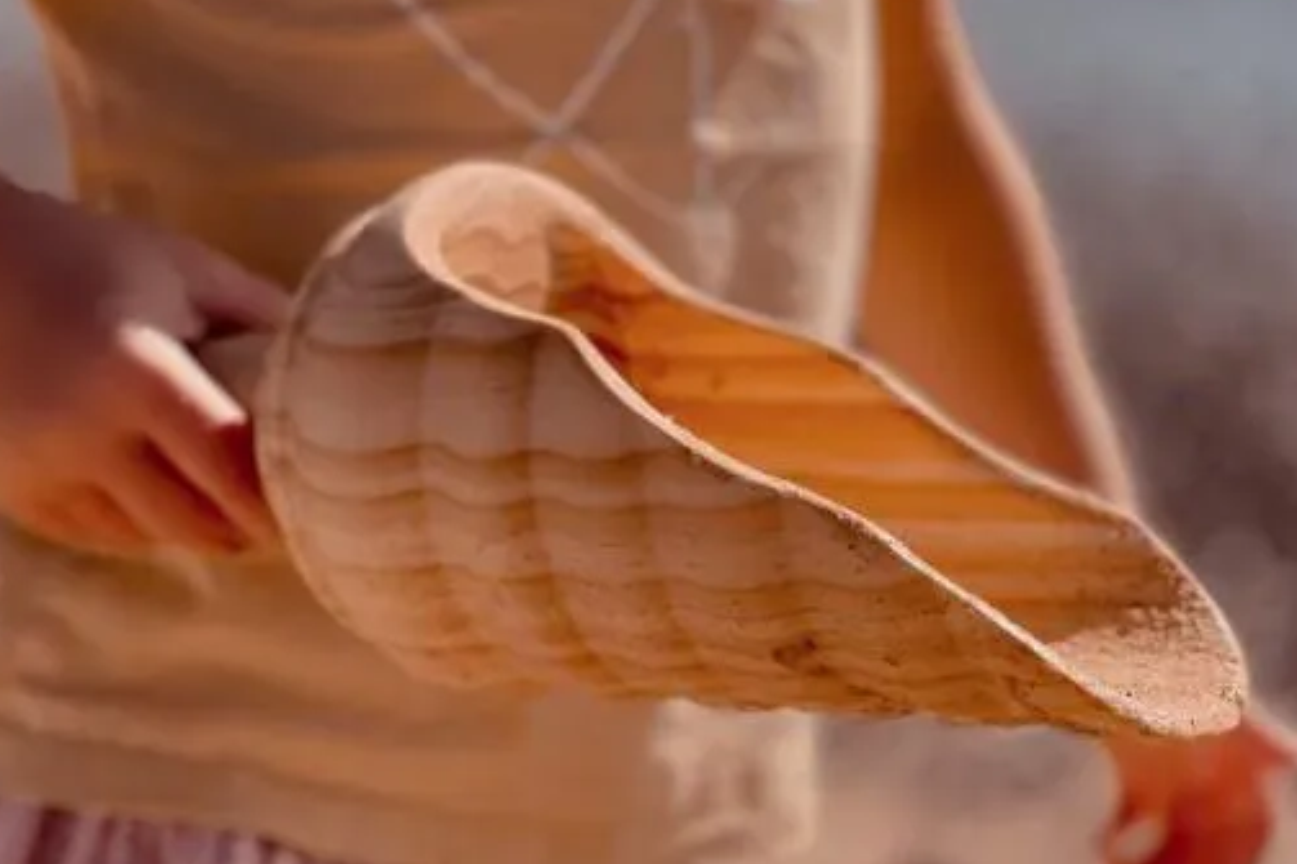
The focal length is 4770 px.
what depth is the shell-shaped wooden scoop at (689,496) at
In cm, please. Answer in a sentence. Relative to the camera, the shell-shaped wooden scoop at (689,496) sits at a depth of 80.0 centimeters.
